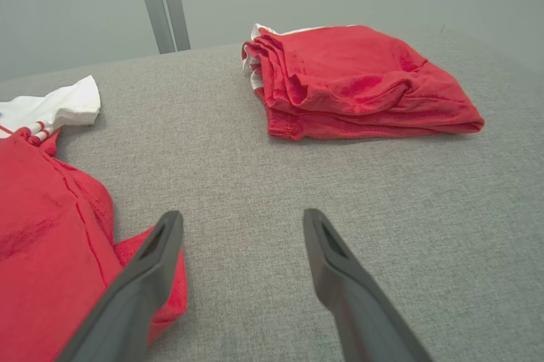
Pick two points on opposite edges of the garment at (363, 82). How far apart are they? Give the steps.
True size ~ 16.9 cm
Endpoints: (251, 82), (458, 83)
Size in the image = sqrt((458 - 251)**2 + (83 - 82)**2) = 207 px
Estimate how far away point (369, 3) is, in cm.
67.7
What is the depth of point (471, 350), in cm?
14.6
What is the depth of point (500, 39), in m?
0.745
